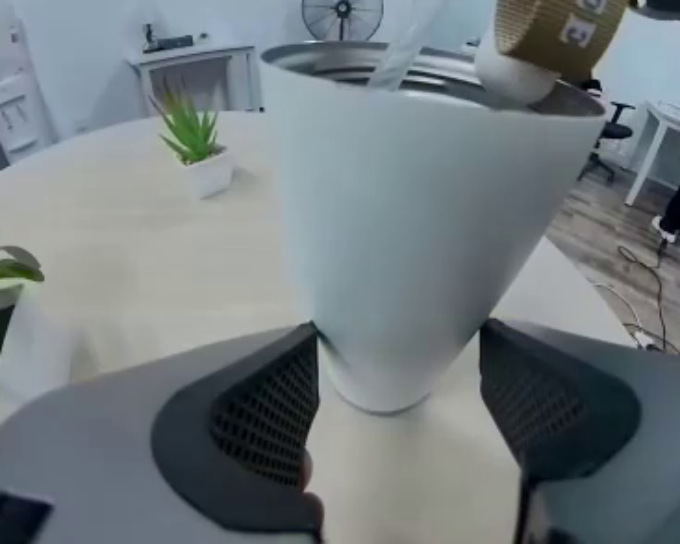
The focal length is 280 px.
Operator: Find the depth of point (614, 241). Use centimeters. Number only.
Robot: 121
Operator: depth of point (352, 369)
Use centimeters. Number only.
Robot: 11
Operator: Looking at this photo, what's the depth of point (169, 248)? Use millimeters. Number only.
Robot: 254
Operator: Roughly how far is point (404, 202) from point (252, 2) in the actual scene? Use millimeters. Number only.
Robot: 2927
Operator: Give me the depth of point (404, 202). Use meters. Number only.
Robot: 0.04
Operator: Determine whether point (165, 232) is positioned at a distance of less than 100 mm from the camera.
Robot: nope
